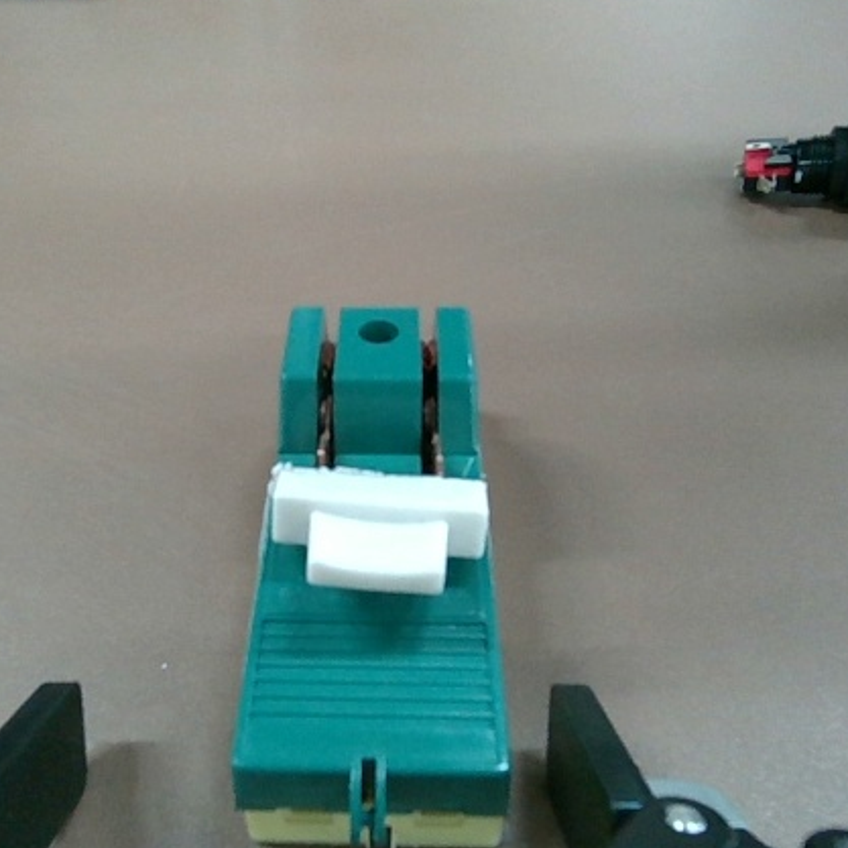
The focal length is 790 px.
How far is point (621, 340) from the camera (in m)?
0.25
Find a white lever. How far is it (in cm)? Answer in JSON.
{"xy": [377, 527], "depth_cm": 13.8}
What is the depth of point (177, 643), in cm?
17.1
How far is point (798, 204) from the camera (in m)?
0.32
